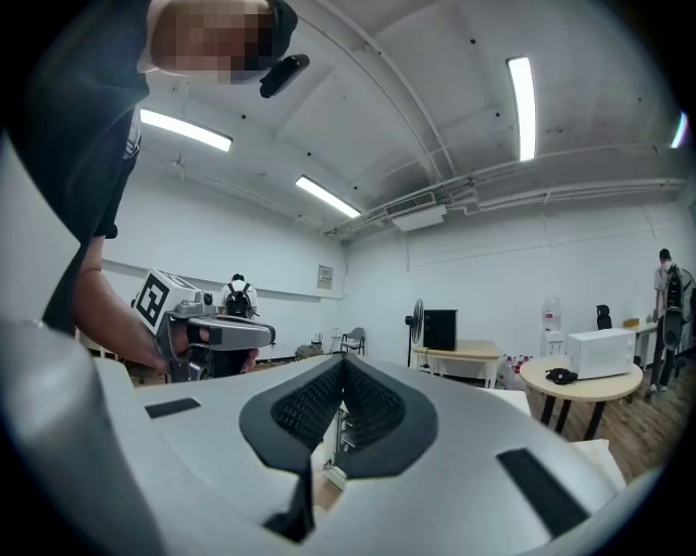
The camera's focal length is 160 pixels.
Input: Say which is more distant from the camera: pixel 255,262 or pixel 444,191.
[A] pixel 255,262
[B] pixel 444,191
Output: [A]
Input: Tell me the distance from the viewpoint to pixel 266,302.
[A] 20.2 ft
[B] 9.9 ft
Output: [B]
Input: What is the distance between the camera and pixel 373,350?
[A] 7.3 ft
[B] 11.3 ft
Output: [B]
Input: Determine whether pixel 412,248 is positioned at a distance of less than 20 ft from the camera.
[A] Yes
[B] No
Output: [A]
